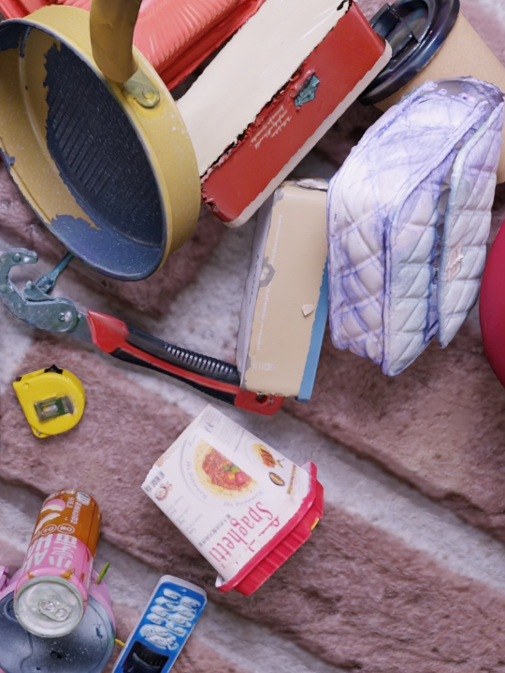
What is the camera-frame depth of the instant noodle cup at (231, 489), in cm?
72.4
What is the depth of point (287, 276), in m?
0.644
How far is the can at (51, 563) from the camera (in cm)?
72.4
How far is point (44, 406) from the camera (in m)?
0.730
